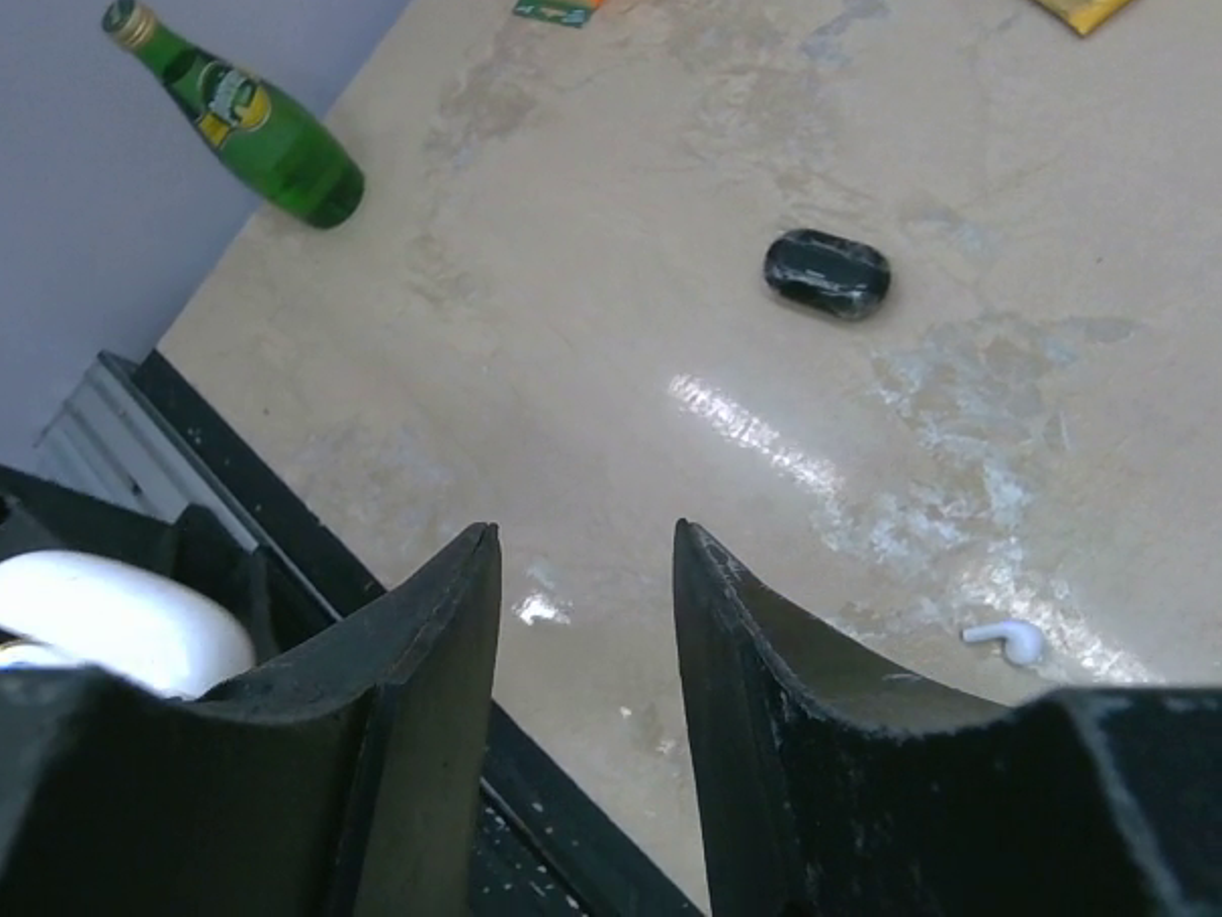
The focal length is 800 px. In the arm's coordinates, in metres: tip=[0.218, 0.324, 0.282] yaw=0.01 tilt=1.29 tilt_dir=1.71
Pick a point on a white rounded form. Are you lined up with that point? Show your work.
White rounded form: at (1022, 638)
Going straight down, the gripper lands at: (812, 673)
Gap right in the image ≈ 0.092 m
Gap up in the image ≈ 0.010 m
Image right, in the arm's axes = (cos(yaw), sin(yaw)) = (cos(0.01), sin(0.01)) = (1.000, 0.010)
Image up, in the arm's axes = (-sin(yaw), cos(yaw)) = (-0.010, 1.000)
Move = gap right × image right + gap up × image up = 0.092 × (1.000, 0.010) + 0.010 × (-0.010, 1.000) = (0.092, 0.011) m
New position = tip + move = (0.218, 0.324) + (0.092, 0.011) = (0.310, 0.335) m
Distance to move = √(0.092² + 0.011²) = 0.093 m
Lined up (within 0.02 m)? 0.093 ≥ 0.02, so no
